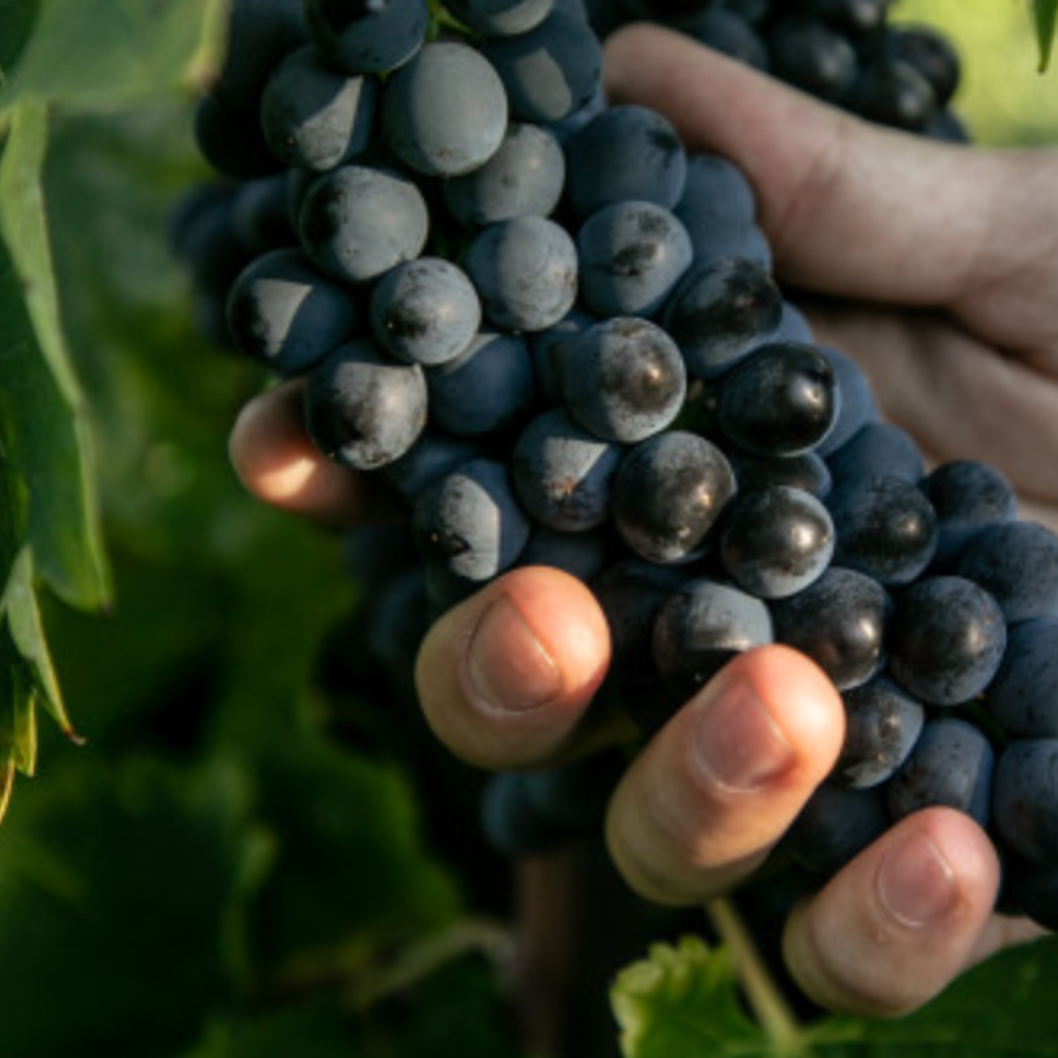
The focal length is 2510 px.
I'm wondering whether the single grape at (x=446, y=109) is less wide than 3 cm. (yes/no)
Yes.
